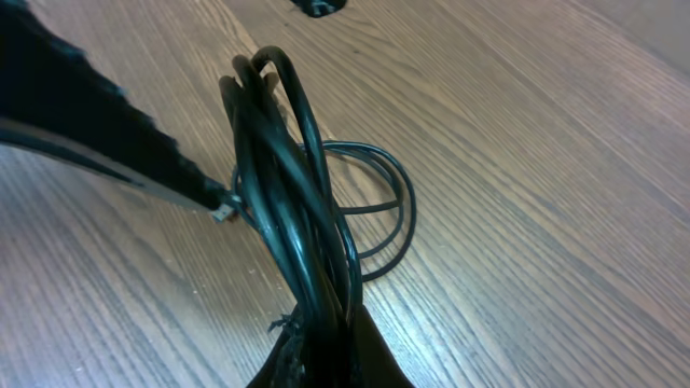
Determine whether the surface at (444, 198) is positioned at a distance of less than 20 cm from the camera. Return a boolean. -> False
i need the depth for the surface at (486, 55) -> 37.5 cm.
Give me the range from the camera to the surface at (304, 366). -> 6.0 cm.
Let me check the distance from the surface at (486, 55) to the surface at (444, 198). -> 18.5 cm.
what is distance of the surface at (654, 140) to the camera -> 33.6 cm.
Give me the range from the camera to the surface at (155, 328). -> 24.0 cm.
